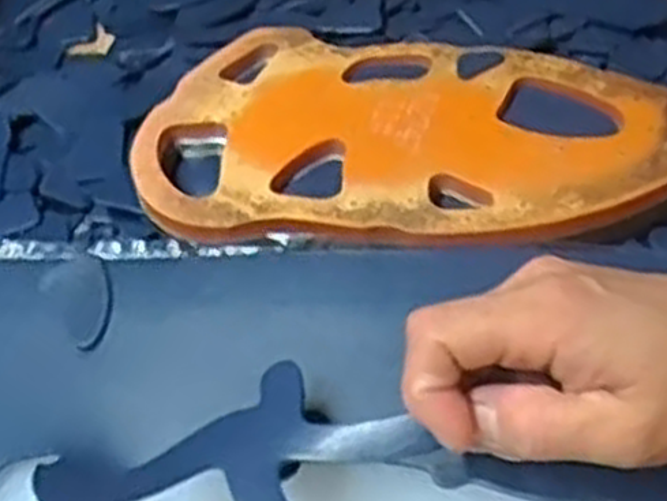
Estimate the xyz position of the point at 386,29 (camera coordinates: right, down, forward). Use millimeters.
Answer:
(25, -105, 519)

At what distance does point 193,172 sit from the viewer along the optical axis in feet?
1.507

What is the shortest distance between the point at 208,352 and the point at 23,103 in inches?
7.86

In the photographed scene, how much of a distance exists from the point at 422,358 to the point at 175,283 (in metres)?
0.140

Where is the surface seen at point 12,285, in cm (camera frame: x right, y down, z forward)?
(-11.9, 1.3, 41.8)

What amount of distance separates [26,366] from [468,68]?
212 millimetres

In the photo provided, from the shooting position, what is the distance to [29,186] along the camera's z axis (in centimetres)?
48.2

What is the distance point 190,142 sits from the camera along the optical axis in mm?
458

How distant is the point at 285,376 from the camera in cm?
35.1

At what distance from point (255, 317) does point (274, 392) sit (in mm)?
54

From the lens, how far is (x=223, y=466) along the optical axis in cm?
33.0

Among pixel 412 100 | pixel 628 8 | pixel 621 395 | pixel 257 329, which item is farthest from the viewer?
pixel 628 8

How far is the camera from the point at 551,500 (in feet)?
1.094

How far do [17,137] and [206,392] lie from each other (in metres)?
0.196

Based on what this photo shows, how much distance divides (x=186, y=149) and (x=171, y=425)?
0.135 meters

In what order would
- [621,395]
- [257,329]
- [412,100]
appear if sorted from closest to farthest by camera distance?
[621,395] → [257,329] → [412,100]

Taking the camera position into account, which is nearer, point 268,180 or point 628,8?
point 268,180

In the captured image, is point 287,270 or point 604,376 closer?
point 604,376

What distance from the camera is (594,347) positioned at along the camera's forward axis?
0.296 m

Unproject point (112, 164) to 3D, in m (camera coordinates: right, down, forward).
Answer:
(-0.092, -0.036, 0.468)

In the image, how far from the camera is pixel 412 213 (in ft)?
1.310

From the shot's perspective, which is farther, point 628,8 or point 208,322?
point 628,8

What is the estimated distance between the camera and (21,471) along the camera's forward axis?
366mm
